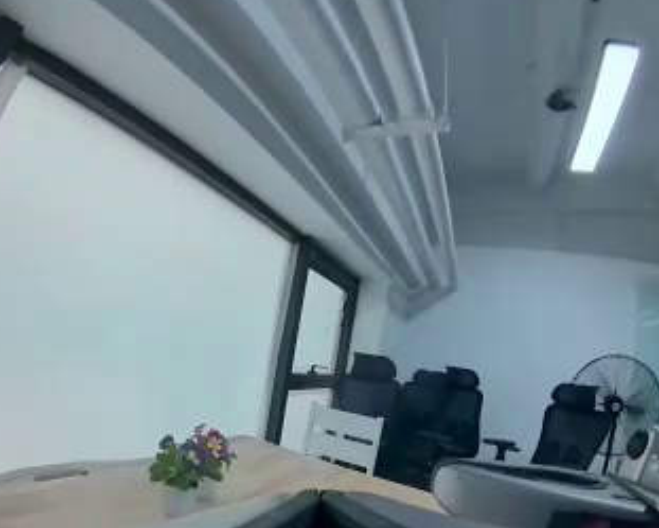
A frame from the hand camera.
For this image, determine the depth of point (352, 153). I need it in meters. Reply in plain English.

Looking through the camera, point (352, 153) is about 1.53 m away.

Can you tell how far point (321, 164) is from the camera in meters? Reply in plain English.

The range from the camera to point (321, 164) is 1.58 m.

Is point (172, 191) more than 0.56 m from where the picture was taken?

yes

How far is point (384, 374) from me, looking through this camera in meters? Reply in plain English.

In camera coordinates, point (384, 374) has a depth of 1.96 m.

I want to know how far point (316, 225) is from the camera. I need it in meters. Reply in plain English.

Point (316, 225) sits 1.81 m from the camera.

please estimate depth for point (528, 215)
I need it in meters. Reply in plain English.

Point (528, 215) sits 3.33 m from the camera.

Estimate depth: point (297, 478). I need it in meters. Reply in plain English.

Point (297, 478) appears at a camera distance of 0.73 m.

